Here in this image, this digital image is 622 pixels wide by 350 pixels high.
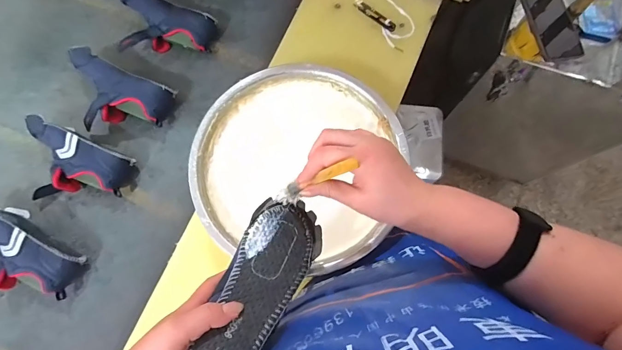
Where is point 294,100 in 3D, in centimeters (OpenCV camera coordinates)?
(-3.0, -13.1, 59.9)

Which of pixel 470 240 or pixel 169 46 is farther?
pixel 169 46

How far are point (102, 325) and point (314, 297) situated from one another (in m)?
0.457

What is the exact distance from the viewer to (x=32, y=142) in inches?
27.59

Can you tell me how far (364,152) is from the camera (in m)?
0.317

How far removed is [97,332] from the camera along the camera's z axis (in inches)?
24.42

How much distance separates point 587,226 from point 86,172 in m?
1.635

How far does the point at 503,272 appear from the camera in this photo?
12.45 inches

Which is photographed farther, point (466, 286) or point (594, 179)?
point (594, 179)

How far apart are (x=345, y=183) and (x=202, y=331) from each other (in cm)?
18.7

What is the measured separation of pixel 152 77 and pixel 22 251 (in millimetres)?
406

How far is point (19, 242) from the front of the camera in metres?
0.579

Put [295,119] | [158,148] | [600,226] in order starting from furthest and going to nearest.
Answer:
[600,226], [158,148], [295,119]

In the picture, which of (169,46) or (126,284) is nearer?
(126,284)

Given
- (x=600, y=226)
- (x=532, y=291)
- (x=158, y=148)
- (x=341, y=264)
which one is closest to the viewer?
(x=532, y=291)

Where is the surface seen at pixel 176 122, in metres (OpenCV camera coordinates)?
(-0.281, -0.109, 0.709)

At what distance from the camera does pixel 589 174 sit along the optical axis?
53.84 inches

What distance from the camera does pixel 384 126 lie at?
0.556 meters

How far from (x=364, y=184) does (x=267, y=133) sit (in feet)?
1.045

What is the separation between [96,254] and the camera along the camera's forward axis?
63.9cm

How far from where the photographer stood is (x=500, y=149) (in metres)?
1.588

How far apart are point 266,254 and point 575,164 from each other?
1.518 meters

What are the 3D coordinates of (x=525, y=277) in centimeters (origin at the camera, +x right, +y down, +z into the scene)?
(19.3, 9.2, 30.5)
